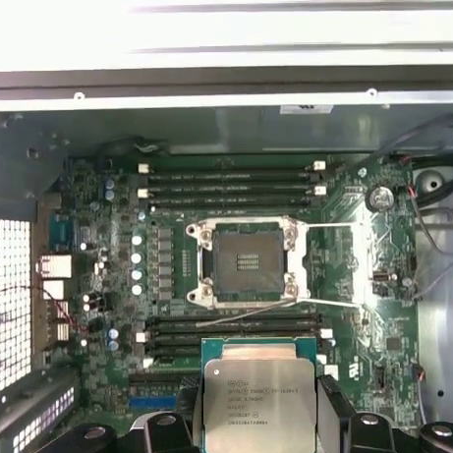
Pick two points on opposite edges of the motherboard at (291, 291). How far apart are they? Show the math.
True size ≈ 28.5 cm
Edges: (69, 294), (414, 290)
Apparent size = √((414 - 69)² + (294 - 290)²) = 345 px
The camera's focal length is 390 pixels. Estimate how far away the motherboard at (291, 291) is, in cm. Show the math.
Depth = focal length · true size / apparent size = 390 · 28.5 / 345 = 32.2 cm
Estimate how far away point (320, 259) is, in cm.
32.9
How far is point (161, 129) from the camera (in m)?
0.26
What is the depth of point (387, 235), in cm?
33.1
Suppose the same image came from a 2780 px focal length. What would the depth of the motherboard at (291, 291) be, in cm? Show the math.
Depth = focal length · true size / apparent size = 2780 · 28.5 / 345 = 229.7 cm
